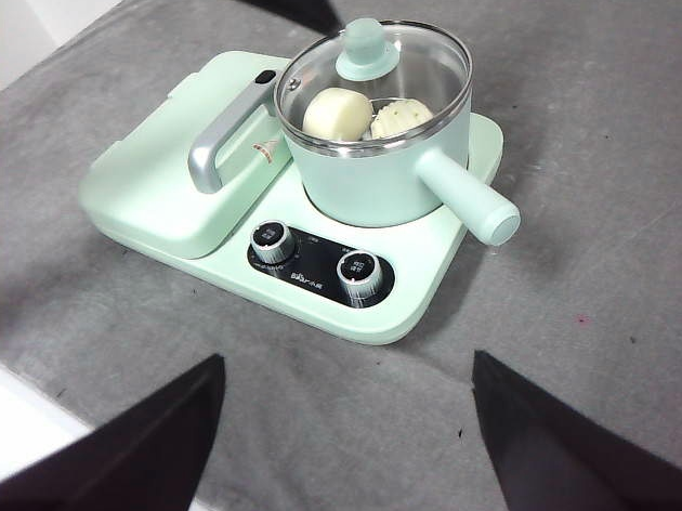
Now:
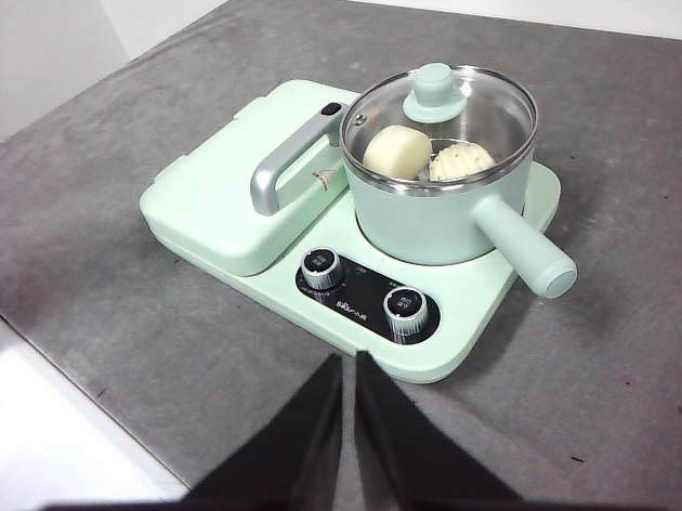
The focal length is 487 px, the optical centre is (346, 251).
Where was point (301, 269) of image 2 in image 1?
[252, 245]
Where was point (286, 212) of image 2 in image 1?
[230, 188]
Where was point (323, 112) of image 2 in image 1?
[257, 80]
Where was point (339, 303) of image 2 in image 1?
[293, 275]
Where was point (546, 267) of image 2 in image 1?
[489, 215]
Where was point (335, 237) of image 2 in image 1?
[283, 209]
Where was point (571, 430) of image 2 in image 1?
[530, 371]
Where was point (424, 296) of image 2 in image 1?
[377, 257]
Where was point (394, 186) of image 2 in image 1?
[336, 150]
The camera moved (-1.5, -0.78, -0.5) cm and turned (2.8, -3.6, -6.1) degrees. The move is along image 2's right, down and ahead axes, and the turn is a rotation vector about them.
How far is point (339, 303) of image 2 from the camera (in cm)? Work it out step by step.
In image 1: (293, 275)
Lens distortion: small
With the camera's turn undone = (293, 275) rotated by (-2.8, 3.6, 6.1) degrees = (320, 295)
Shift in x = 320 - 339 = -19 px
Pixels from centre = 320 - 346 = -26 px
Depth = (focal length × move right - pixels from centre × move ahead) / shift = (487 × (-1.5) - (-26) × (-0.5)) / (-19) = (-730.5 - 13) / (-19) = -743.5 / (-19) = 39.1 cm
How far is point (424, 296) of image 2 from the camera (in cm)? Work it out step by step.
In image 1: (377, 257)
Lens distortion: small
With the camera's turn undone = (377, 257) rotated by (-2.8, 3.6, 6.1) degrees = (406, 286)
Shift in x = 406 - 424 = -18 px
Pixels from centre = 406 - 346 = 60 px
Depth = (focal length × move right - pixels from centre × move ahead) / shift = (487 × (-1.5) - 60 × (-0.5)) / (-18) = (-730.5 - (-30)) / (-18) = -700.5 / (-18) = 38.9 cm
